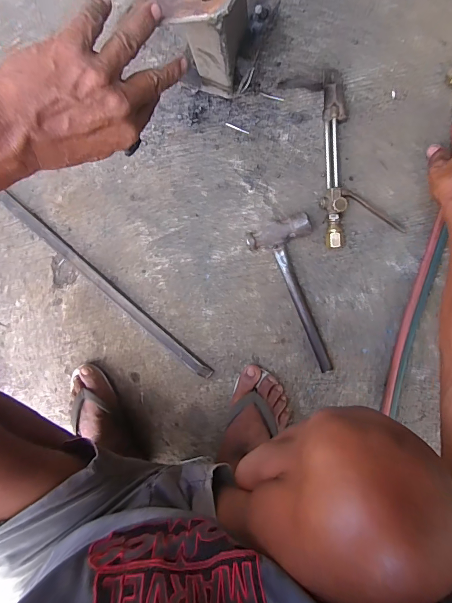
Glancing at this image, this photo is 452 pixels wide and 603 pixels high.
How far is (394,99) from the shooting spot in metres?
0.520

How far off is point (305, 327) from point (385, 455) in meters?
0.364

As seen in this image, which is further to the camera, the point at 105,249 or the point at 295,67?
the point at 105,249

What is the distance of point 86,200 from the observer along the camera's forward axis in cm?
60.8

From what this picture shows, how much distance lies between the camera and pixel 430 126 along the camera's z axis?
0.514 metres

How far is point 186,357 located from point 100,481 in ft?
0.782

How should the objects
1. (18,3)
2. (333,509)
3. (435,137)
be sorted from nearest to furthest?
(333,509), (435,137), (18,3)

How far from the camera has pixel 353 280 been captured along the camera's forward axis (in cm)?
56.0

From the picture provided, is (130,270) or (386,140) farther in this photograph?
(130,270)

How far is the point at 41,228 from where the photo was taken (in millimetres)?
614

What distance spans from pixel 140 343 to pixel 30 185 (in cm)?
35.9

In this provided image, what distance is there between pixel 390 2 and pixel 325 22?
94mm

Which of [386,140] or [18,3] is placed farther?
[18,3]

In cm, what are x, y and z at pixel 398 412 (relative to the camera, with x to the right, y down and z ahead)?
(29.7, 19.2, 57.8)

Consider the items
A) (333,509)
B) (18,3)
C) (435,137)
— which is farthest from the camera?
(18,3)

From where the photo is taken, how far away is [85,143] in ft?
0.847

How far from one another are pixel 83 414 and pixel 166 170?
1.505 feet

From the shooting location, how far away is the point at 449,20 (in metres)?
0.500

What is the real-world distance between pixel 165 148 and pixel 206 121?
83mm

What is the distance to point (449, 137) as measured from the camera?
0.508 metres

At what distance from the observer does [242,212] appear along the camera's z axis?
1.877ft

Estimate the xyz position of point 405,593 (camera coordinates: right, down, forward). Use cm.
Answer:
(10.0, 16.2, 18.6)

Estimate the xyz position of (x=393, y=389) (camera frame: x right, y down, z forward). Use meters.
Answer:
(0.281, 0.147, 0.562)
